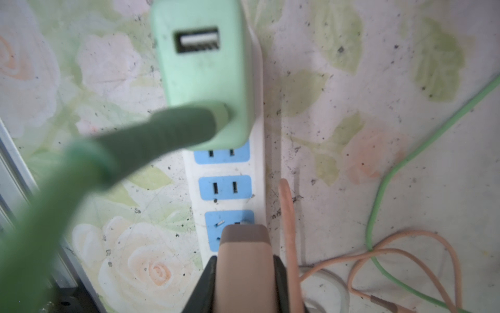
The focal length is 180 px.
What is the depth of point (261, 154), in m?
0.108
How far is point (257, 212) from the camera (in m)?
0.120
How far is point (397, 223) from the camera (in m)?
0.154
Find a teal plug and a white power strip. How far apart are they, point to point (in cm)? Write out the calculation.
Teal plug: at (200, 29), depth ≈ 6.1 cm
White power strip: at (252, 167), depth ≈ 11.0 cm
Difference in the image plane ≈ 5.0 cm
Depth difference = 11.0 - 6.1 = 4.9 cm
Straight-line distance = sqrt(difference in the image plane^2 + depth difference^2) = sqrt(5.0^2 + 4.9^2) = 7.0 cm
